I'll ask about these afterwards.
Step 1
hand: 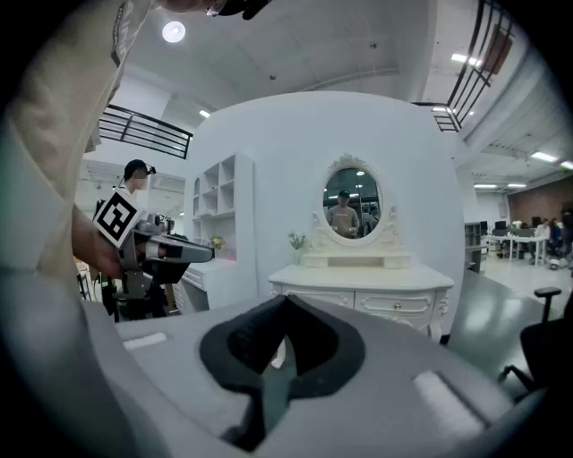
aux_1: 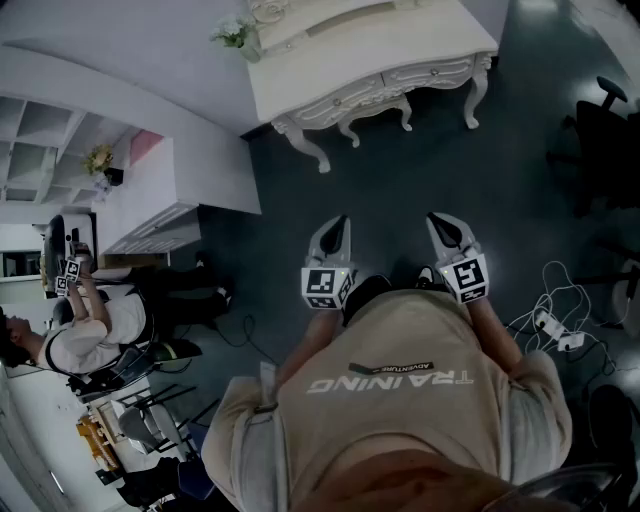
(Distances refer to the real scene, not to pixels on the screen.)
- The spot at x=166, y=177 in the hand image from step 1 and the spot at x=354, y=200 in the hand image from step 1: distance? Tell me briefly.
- Around 394 centimetres.
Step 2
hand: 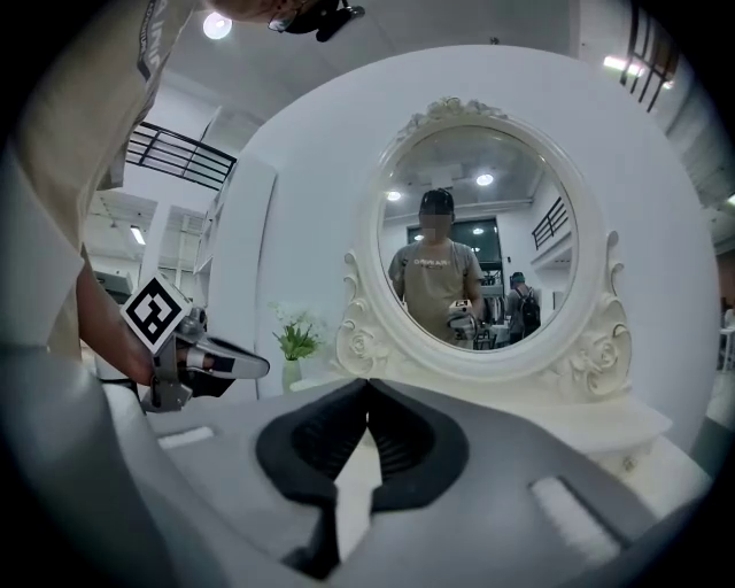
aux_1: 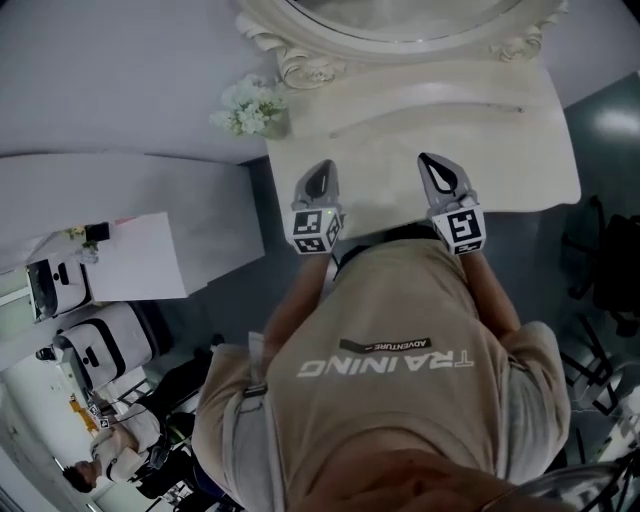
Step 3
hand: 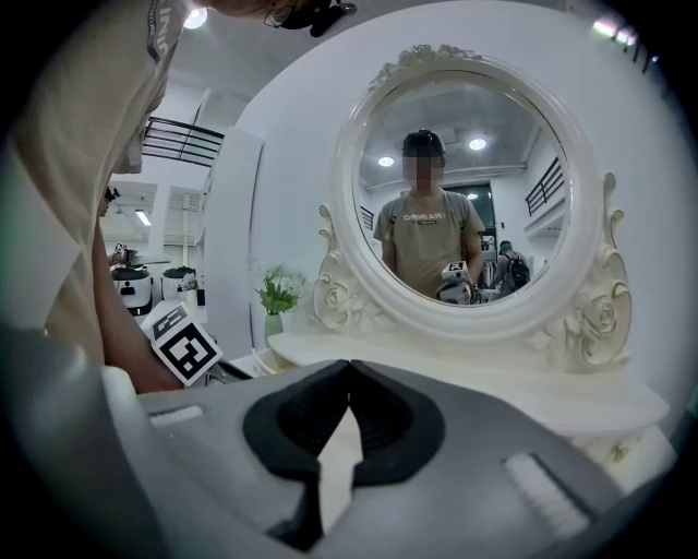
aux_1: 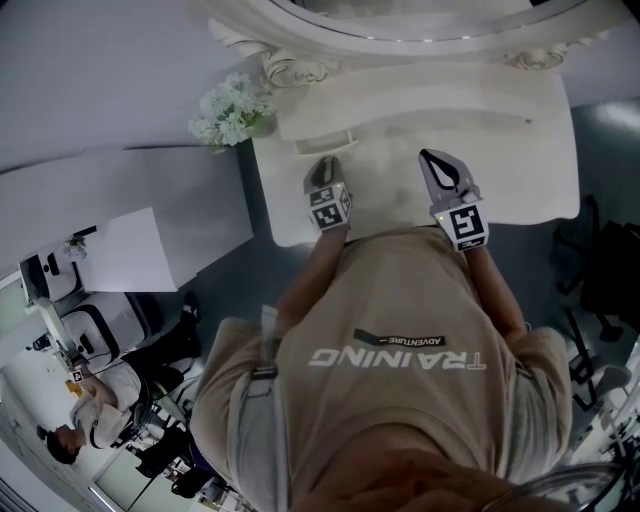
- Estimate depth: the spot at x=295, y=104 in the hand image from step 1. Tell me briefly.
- Approximately 127 centimetres.
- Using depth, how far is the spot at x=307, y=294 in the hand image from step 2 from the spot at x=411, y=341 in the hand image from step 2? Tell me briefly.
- Around 43 centimetres.
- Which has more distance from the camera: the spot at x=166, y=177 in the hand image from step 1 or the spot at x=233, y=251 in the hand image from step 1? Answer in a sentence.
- That would be the spot at x=166, y=177 in the hand image from step 1.
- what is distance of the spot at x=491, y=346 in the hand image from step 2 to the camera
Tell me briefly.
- Approximately 30 centimetres.
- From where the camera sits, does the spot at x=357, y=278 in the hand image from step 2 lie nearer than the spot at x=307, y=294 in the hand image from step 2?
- Yes.
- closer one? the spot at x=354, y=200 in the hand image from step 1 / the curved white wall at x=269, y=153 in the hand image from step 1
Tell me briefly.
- The spot at x=354, y=200 in the hand image from step 1.
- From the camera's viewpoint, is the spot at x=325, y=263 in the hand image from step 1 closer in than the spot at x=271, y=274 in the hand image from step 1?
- Yes.
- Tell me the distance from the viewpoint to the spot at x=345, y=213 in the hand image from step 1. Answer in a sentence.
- I'd estimate 104 centimetres.
